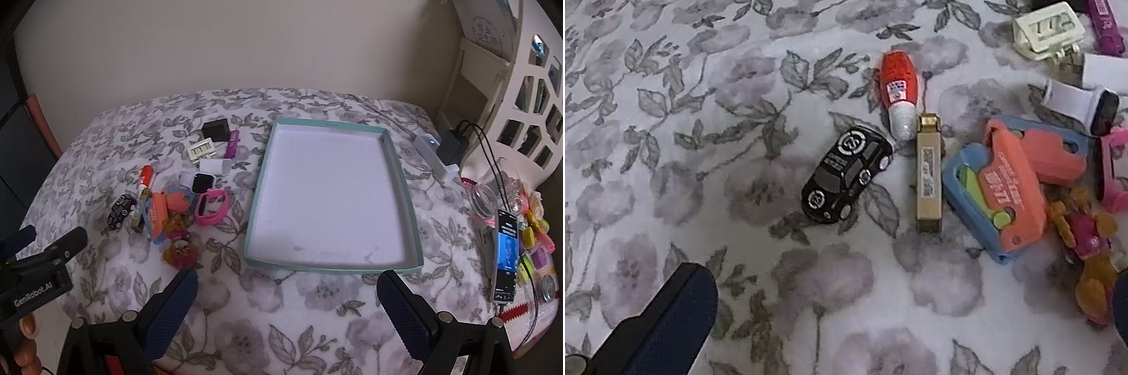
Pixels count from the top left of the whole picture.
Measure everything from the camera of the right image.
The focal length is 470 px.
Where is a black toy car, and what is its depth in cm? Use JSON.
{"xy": [847, 172], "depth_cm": 29.7}
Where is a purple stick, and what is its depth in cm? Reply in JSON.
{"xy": [1105, 21], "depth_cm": 37.3}
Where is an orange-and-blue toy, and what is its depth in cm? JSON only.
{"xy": [1002, 196], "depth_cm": 26.9}
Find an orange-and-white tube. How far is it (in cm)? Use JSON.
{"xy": [897, 94], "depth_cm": 33.7}
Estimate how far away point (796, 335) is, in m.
0.26
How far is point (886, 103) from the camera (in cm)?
34.3
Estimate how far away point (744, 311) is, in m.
0.27
